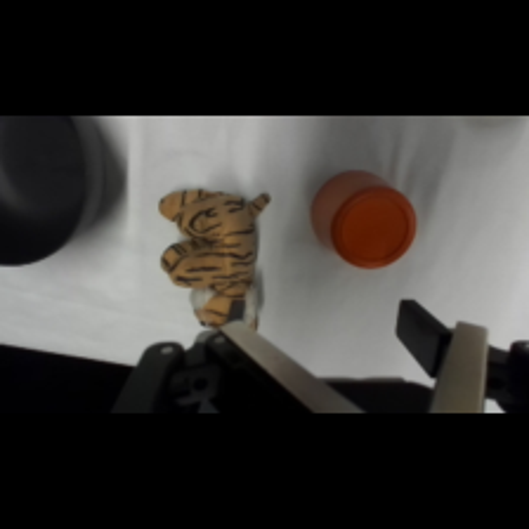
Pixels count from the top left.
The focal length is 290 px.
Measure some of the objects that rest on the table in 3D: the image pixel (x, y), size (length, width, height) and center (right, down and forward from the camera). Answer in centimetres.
1. orange plastic cup: [362, 218], [6.7, 6.0, 8.2], [7.3, -3.8, 23.3] cm
2. tiger plush toy: [218, 256], [11.9, 9.0, 8.2], [-4.8, -0.3, 25.6] cm

